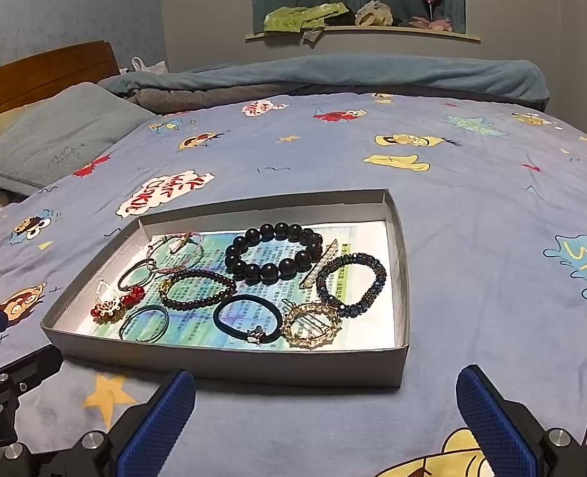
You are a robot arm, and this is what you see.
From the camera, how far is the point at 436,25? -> 1.840 meters.
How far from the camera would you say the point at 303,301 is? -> 0.236 meters.
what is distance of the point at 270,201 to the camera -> 0.328 meters.
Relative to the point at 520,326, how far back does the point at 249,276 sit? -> 0.084 meters.
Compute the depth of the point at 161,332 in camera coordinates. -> 0.233 meters.
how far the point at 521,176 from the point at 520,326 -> 0.309 meters.
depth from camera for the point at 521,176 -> 0.383 meters.
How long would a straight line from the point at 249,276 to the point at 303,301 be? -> 0.053 meters.
